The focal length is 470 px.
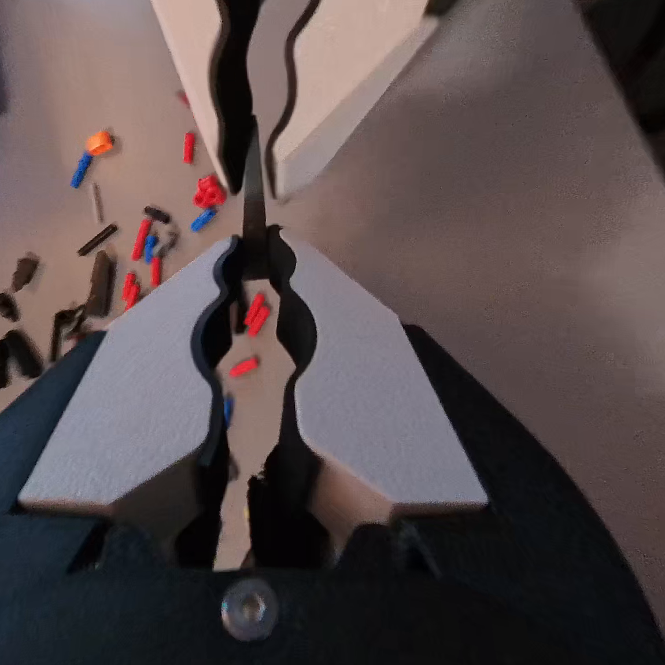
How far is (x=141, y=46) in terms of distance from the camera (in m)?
0.23

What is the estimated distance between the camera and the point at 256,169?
0.13 meters

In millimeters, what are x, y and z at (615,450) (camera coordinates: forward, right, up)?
(182, 90, -37)

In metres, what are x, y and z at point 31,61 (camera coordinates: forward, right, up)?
(0.260, -0.201, 0.180)

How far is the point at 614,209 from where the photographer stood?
176 millimetres

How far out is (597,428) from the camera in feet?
0.60

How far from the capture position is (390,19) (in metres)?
0.08

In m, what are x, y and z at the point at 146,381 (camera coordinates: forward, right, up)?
(0.078, -0.034, -0.008)

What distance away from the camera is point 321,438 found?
0.07m

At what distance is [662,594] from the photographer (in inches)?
7.14

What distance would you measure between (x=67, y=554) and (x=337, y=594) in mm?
33

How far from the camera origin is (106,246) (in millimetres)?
248

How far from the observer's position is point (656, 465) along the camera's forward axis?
17.9cm
